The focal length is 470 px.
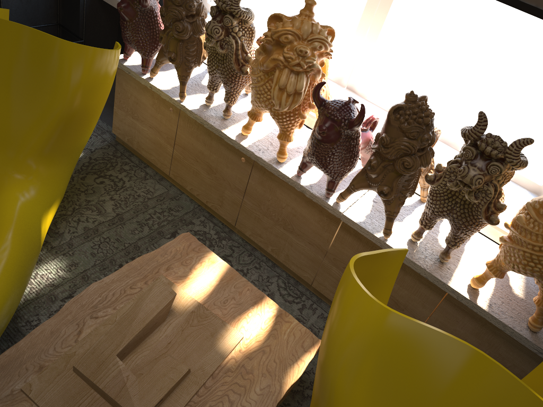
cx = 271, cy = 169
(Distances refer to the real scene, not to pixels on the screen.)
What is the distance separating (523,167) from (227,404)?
1.08 metres

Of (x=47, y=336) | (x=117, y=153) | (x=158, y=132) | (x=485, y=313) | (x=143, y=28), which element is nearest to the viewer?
(x=47, y=336)

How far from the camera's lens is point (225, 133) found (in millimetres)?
1997

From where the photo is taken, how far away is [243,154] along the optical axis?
2.03 metres

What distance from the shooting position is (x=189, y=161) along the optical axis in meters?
2.26

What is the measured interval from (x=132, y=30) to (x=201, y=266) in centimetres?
110

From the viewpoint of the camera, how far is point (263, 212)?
208 centimetres

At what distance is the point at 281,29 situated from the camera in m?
1.57

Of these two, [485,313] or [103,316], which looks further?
[485,313]

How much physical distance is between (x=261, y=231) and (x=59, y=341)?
0.99 m

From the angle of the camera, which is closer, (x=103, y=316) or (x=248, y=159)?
(x=103, y=316)

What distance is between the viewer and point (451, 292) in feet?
5.29

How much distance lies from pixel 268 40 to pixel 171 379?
1.11 m

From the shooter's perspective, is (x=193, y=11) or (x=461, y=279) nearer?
(x=461, y=279)

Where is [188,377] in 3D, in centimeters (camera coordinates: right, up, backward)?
(-24, -59, -134)

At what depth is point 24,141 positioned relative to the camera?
5.42ft

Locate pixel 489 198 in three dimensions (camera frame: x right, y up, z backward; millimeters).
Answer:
(673, -91, -1447)

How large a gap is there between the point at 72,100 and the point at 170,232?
0.82 m

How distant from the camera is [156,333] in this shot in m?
1.42

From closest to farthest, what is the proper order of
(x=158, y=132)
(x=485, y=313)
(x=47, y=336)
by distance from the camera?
(x=47, y=336) < (x=485, y=313) < (x=158, y=132)

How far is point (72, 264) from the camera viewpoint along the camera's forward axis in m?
1.91

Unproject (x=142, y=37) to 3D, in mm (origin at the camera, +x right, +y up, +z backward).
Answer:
(-578, 592, -2101)

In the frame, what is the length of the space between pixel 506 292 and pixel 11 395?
1.57 meters
